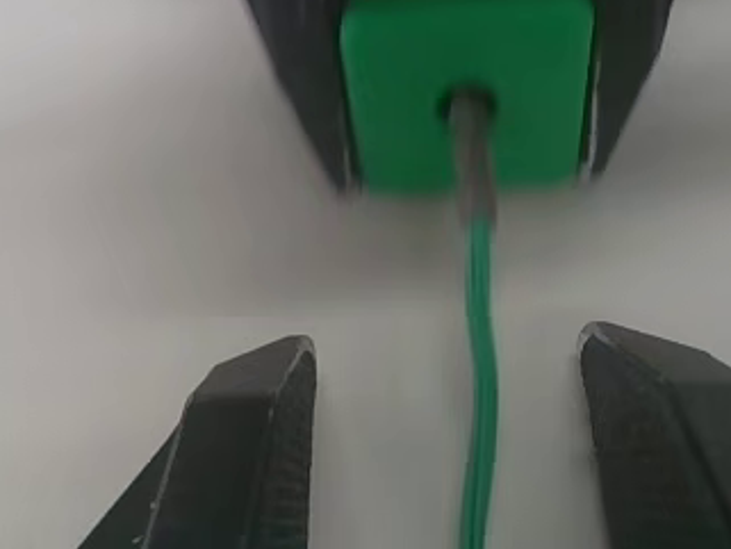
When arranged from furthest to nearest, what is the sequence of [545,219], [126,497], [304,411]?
[545,219] → [304,411] → [126,497]

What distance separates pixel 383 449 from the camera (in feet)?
0.33

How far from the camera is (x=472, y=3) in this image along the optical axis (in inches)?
3.85

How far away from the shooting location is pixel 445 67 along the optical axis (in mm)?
103

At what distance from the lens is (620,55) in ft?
0.34

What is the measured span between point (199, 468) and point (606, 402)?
4.3 centimetres

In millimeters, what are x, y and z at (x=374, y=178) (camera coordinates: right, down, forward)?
(1, -12, 117)

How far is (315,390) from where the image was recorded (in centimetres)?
10.6

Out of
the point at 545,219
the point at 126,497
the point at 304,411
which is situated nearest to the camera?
the point at 126,497

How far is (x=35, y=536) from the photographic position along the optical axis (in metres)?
0.10

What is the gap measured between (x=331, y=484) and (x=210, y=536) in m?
0.04

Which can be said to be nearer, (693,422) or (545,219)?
(693,422)

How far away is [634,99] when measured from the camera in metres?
0.11

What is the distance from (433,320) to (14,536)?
0.180ft

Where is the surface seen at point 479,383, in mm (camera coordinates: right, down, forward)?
(13, 13, 104)

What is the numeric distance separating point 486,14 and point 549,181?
0.03 metres

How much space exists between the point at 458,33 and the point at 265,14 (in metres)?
0.02

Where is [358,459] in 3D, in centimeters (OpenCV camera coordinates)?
(-0.1, 2.1, 10.1)

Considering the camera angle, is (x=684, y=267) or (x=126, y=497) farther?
(x=684, y=267)

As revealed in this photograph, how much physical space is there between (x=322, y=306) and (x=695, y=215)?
0.159ft

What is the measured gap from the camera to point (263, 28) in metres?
0.10

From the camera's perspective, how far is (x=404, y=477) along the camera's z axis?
9.9cm
